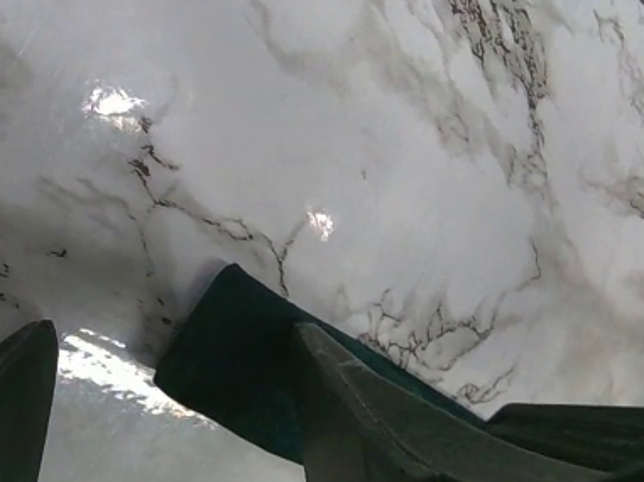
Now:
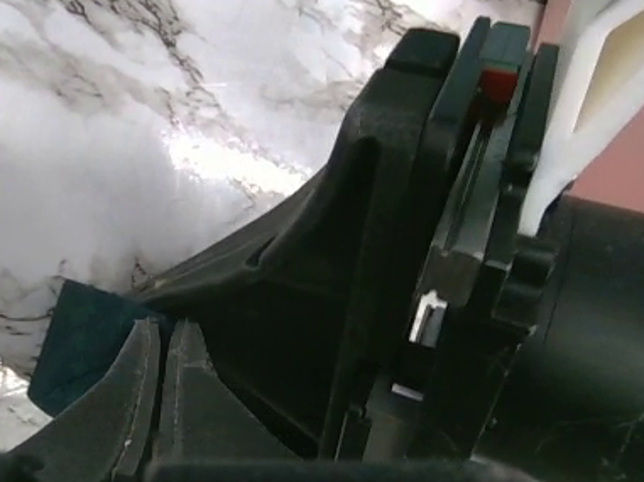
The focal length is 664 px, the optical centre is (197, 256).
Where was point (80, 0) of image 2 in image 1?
[483, 44]
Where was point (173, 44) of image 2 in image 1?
[534, 106]
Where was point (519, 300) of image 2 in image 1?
moved
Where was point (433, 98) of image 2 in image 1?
moved
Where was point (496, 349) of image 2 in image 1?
moved
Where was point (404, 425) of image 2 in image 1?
moved
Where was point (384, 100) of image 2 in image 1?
moved
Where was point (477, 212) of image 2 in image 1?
moved
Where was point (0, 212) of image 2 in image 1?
[359, 229]
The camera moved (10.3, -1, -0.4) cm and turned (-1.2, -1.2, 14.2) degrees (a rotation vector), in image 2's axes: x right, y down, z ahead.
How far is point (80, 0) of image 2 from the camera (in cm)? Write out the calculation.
Same point in image 1: (483, 44)
Lens distortion: small
Without the rotation = (483, 44) rotated by (1.2, 1.2, -14.2) degrees = (438, -40)
Disparity in x = 438 − 80 = 358 px
Pixels from centre = 438 − 197 = 241 px
Depth = (focal length × move right − pixels from centre × move ahead) ÷ disparity = (664 × 10.3 − 241 × (-0.4)) ÷ 358 = (6839.2 − (-96.4)) ÷ 358 = 6935.6 ÷ 358 = 19.4 cm
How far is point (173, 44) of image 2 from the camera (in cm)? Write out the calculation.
Same point in image 1: (534, 106)
Lens distortion: small
Without the rotation = (534, 106) rotated by (1.2, 1.2, -14.2) degrees = (504, 9)
Disparity in x = 504 − 173 = 331 px
Pixels from centre = 504 − 197 = 307 px
Depth = (focal length × move right − pixels from centre × move ahead) ÷ disparity = (664 × 10.3 − 307 × (-0.4)) ÷ 331 = (6839.2 − (-122.8)) ÷ 331 = 6962 ÷ 331 = 21.0 cm
